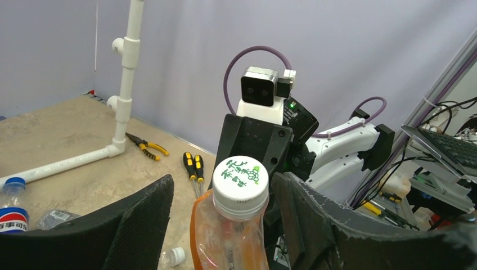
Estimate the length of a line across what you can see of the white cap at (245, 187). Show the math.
Physical size: about 2.8 cm
Opposite edges: (212, 187), (268, 187)
Size in the image = 268 - 212 = 56 px
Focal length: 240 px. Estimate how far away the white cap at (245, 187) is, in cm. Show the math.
Distance from the camera = focal length * physical size / size in the image = 240 * 2.8 / 56 = 12.0 cm
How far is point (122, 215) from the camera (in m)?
0.082
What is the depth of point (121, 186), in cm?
60.1
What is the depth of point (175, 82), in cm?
83.0
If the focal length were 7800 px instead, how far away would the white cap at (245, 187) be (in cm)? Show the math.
Distance from the camera = focal length * physical size / size in the image = 7800 * 2.8 / 56 = 390.0 cm
